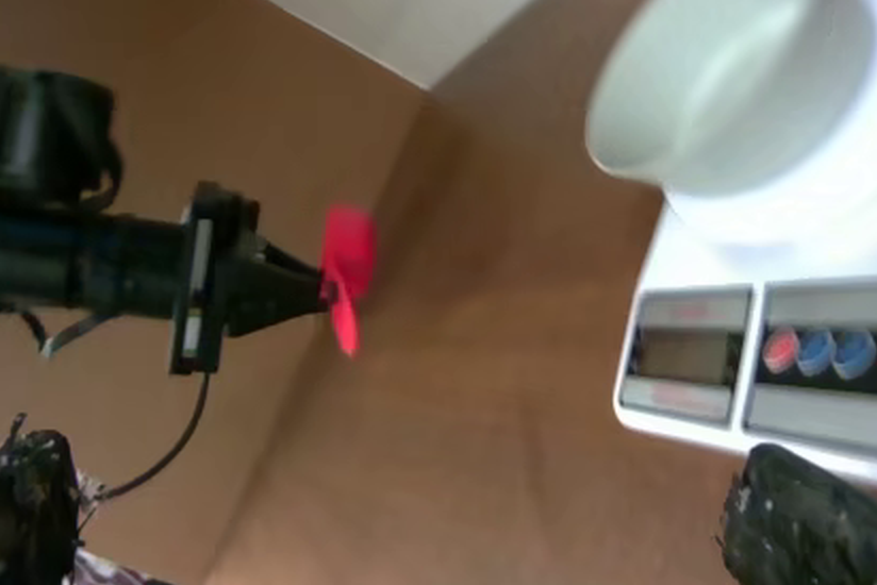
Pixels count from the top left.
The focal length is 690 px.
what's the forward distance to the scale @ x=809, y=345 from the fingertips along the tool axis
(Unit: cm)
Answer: 13.1 centimetres in the pointing direction.
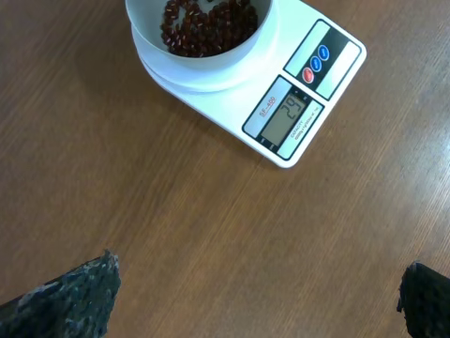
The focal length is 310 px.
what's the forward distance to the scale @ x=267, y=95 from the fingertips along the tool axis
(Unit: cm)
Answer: 22.7 centimetres in the pointing direction.
